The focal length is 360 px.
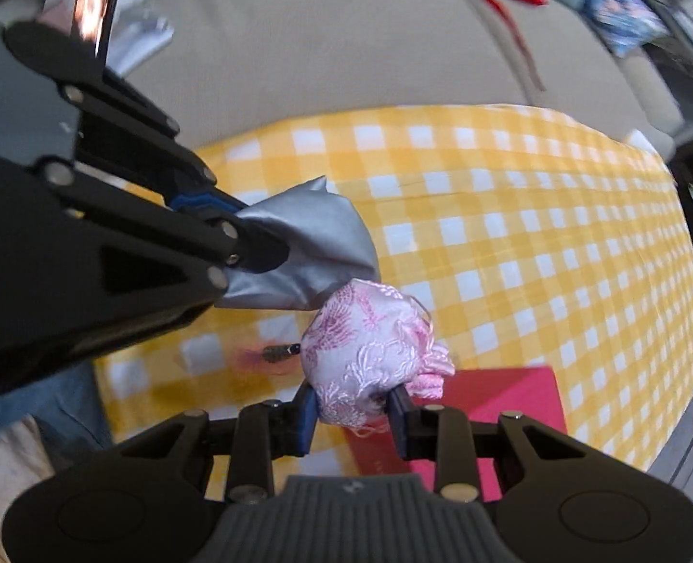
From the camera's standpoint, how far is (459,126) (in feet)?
1.241

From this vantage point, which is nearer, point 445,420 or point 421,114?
point 445,420

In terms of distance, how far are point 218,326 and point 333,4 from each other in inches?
17.43

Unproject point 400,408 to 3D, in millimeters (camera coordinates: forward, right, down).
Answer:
(114, 18, 42)

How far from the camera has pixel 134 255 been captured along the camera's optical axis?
69 mm

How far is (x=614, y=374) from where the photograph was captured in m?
0.386

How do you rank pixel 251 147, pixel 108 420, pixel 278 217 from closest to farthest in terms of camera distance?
pixel 278 217 → pixel 108 420 → pixel 251 147

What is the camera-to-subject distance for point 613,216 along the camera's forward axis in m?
0.463

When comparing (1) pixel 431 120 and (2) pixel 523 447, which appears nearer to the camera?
(2) pixel 523 447

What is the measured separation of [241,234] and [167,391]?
17.7 cm

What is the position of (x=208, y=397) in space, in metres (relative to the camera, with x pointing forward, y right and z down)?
(0.244, -0.102, 0.084)

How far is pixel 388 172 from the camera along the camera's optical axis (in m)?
0.336

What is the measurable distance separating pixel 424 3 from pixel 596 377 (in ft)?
2.025

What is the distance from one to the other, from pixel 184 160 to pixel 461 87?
431 millimetres

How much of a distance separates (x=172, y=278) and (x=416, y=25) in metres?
0.532

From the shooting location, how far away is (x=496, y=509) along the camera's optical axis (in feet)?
0.170

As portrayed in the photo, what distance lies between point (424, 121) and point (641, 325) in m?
0.460

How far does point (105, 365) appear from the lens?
0.732ft

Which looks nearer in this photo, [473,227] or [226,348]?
[226,348]

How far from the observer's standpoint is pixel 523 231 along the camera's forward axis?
1.240ft

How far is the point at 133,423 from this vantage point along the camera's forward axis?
22.2cm

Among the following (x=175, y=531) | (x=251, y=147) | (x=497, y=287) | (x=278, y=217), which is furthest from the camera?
(x=497, y=287)

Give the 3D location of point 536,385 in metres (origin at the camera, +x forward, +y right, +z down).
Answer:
(0.198, 0.119, 0.064)
